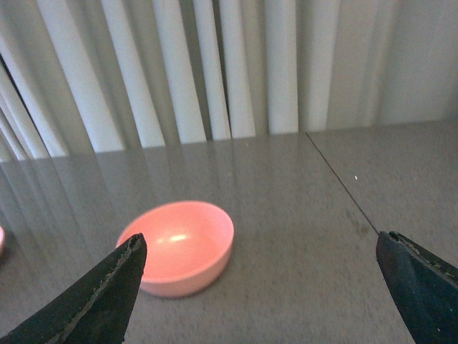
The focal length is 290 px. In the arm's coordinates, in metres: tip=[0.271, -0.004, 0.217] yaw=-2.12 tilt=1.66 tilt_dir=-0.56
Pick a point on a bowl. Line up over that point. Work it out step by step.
Bowl: at (188, 234)
Where the gripper would land: below the image
Offset right in the image ≈ -0.086 m
Offset up in the image ≈ 0.242 m
Image right, in the arm's axes = (cos(yaw), sin(yaw)) = (cos(-2.12), sin(-2.12)) = (-0.522, -0.853)
Image up, in the arm's axes = (-sin(yaw), cos(yaw)) = (0.853, -0.522)
Move = offset right × image right + offset up × image up = -0.086 × (-0.522, -0.853) + 0.242 × (0.853, -0.522) = (0.251, -0.053) m
Target = tip + move = (0.271, -0.004) + (0.251, -0.053) = (0.522, -0.057) m
Length of the move = √(0.251² + (-0.053)²) = 0.257 m
Lined up to begin with (within 0.02 m)? 0.257 ≥ 0.02, so no
